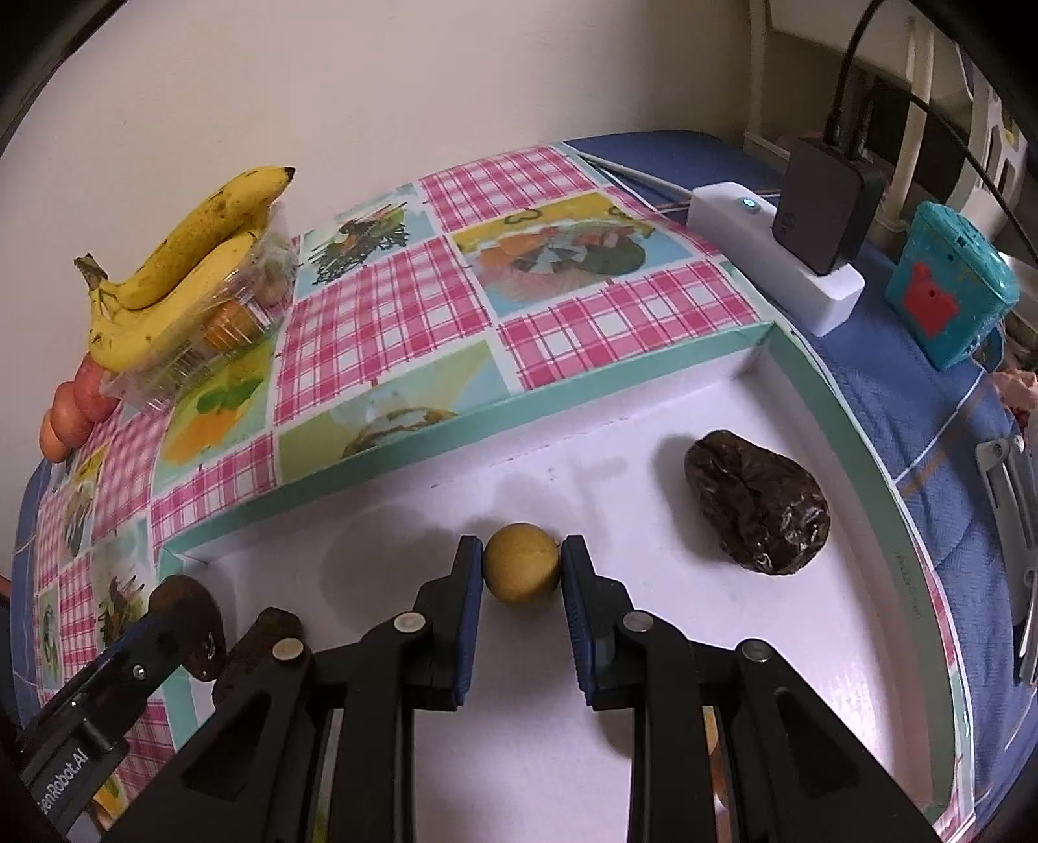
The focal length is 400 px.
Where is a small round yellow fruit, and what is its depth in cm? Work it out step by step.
Location: (523, 563)
Edge pixels: (521, 522), (521, 604)
Span in pixels = 604 - 522 = 82 px
Real span ≈ 2.3 cm
Distance from the camera = focal length × real span / span in pixels = 400 × 2.3 / 82 = 11.2 cm
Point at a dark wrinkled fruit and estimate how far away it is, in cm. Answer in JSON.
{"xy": [760, 510], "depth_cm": 9.6}
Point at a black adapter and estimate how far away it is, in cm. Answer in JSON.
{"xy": [818, 208], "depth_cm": 11.8}
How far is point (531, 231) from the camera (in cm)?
22.0
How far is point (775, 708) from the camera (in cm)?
4.6
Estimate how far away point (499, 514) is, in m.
0.136
